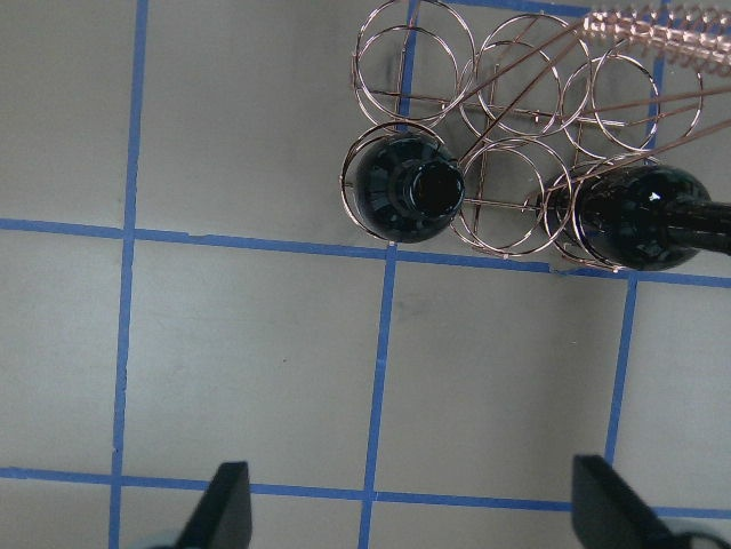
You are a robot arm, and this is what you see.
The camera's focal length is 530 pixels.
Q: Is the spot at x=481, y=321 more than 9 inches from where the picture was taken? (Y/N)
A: Y
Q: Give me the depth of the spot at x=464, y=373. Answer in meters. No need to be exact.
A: 0.52 meters
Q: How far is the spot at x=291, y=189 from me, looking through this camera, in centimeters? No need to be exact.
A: 49 centimeters
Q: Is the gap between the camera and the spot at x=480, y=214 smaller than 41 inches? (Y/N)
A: Y
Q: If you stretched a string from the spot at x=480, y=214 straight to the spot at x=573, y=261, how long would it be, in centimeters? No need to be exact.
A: 10 centimeters
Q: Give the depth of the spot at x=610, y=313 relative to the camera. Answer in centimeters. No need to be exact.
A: 52 centimeters
